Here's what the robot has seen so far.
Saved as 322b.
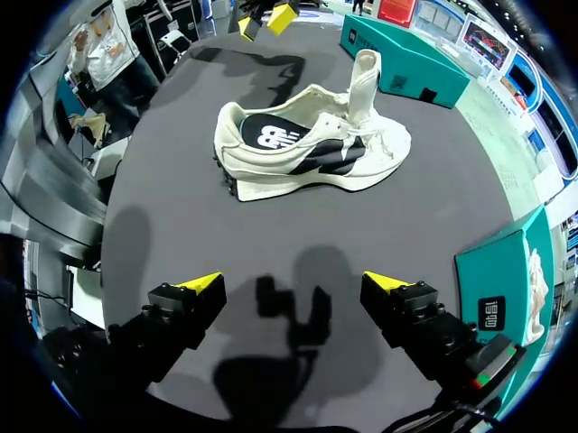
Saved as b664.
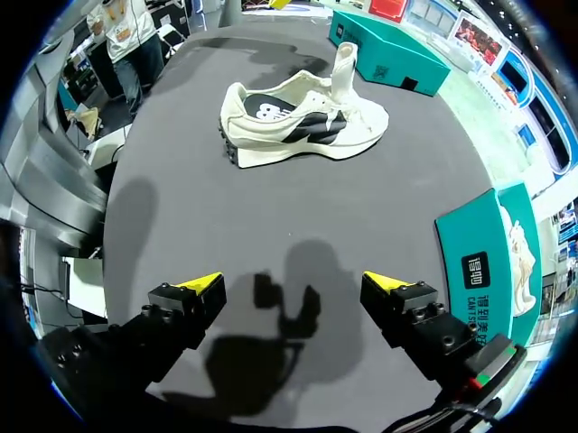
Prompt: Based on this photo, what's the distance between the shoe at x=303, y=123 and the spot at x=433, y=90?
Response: I'd say 0.560 m.

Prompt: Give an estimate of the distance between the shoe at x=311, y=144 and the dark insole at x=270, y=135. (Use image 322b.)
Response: approx 0.053 m

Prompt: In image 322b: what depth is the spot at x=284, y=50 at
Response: It's roughly 0.458 m from the lens.

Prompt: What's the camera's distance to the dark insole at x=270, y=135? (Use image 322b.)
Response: Somewhere near 0.210 m.

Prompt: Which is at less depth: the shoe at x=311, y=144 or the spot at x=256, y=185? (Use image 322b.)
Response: It looks like the shoe at x=311, y=144 is nearer.

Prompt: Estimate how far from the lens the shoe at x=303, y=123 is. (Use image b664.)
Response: Looks like 0.234 m.

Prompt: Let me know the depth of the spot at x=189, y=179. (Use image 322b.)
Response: Estimated at 0.268 m.

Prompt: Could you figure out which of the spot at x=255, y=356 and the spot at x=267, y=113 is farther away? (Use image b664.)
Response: Probably the spot at x=267, y=113.

